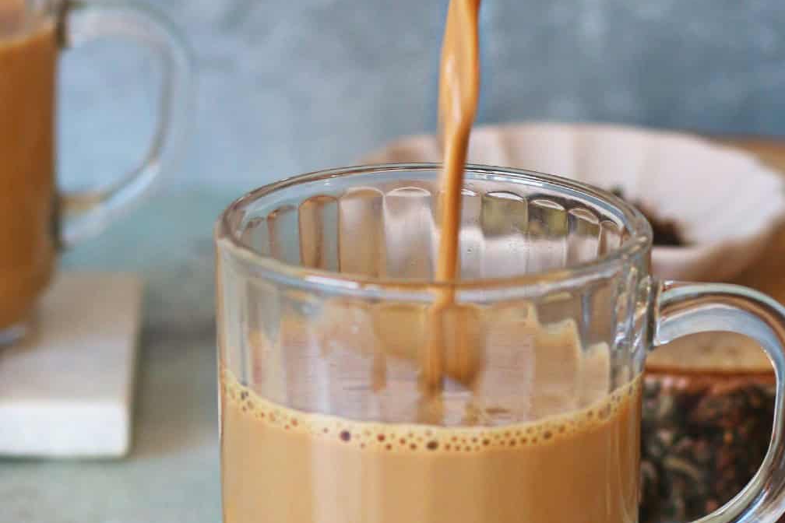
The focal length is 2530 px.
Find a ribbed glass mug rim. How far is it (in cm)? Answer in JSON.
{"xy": [433, 288], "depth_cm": 42.0}
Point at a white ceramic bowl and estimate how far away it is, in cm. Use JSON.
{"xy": [649, 180], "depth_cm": 69.7}
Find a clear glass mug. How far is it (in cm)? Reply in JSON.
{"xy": [455, 459], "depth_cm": 42.9}
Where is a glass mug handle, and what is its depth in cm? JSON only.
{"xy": [783, 445], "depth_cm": 46.6}
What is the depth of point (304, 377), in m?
0.43
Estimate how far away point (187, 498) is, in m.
0.59
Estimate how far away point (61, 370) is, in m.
0.63
